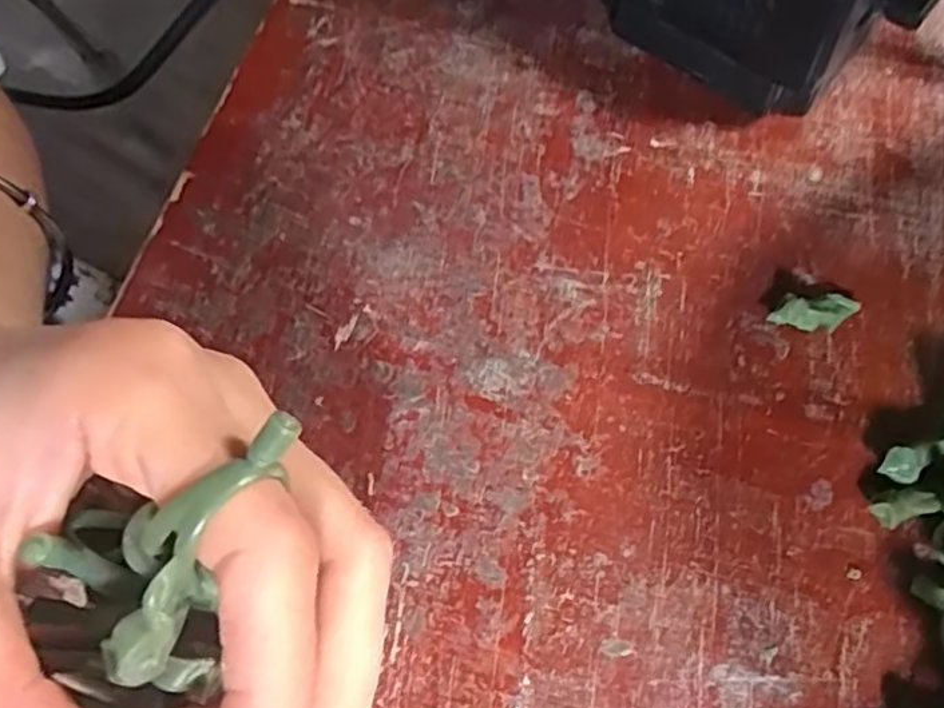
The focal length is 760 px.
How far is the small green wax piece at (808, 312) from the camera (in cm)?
20.5
